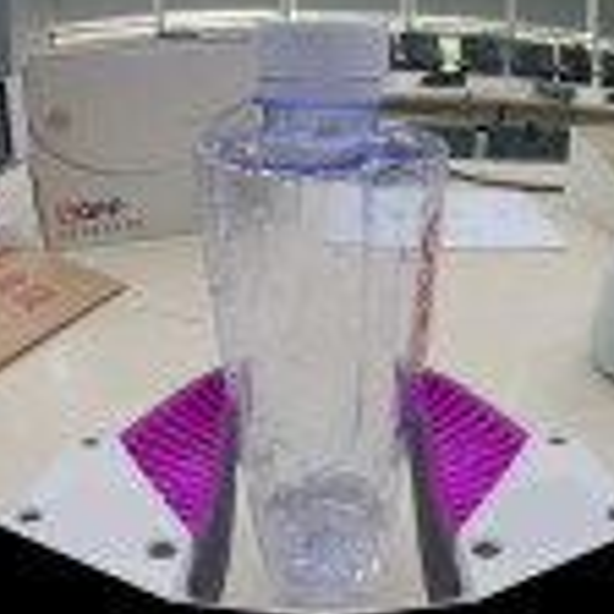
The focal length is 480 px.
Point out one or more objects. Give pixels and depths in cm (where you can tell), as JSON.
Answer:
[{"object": "pale table", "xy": [534, 397], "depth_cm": 31.4}, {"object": "clear plastic bottle", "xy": [315, 315]}]

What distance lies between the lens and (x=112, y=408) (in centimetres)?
30.9

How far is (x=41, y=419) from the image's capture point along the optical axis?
0.288 metres

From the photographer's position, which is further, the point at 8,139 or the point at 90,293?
the point at 8,139

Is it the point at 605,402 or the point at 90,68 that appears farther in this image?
the point at 90,68

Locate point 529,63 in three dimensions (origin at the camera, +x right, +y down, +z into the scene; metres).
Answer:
(2.587, -2.675, 4.552)

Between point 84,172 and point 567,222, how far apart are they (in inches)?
24.01

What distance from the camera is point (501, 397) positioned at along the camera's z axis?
1.045ft

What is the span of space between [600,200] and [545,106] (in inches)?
55.29

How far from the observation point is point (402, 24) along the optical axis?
457.0cm

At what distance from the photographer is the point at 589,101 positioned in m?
1.719

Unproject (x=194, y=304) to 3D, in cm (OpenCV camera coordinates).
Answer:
(-10.1, 0.0, 42.7)

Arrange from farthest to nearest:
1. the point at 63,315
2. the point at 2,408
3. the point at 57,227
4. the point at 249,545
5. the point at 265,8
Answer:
the point at 265,8, the point at 57,227, the point at 63,315, the point at 2,408, the point at 249,545

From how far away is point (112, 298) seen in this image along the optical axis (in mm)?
427

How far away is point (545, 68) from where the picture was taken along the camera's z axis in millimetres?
4592

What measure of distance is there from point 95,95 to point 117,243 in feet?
0.561

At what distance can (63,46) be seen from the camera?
4.180m

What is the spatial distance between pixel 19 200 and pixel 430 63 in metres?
4.968
